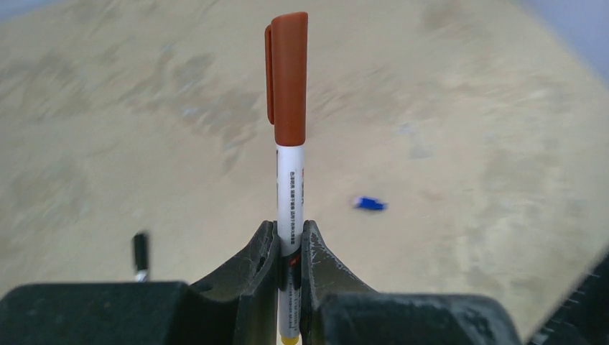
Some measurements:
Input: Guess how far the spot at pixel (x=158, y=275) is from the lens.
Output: Around 0.327 m
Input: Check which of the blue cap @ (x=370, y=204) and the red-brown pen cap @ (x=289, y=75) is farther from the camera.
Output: The blue cap
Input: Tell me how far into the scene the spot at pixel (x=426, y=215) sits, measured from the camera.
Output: Around 0.386 m
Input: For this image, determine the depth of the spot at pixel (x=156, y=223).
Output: Around 0.345 m
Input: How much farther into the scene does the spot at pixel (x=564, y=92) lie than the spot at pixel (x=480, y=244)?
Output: Around 0.097 m
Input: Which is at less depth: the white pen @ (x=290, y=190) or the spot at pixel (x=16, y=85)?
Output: The white pen @ (x=290, y=190)
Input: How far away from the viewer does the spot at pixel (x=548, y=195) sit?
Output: Around 0.416 m
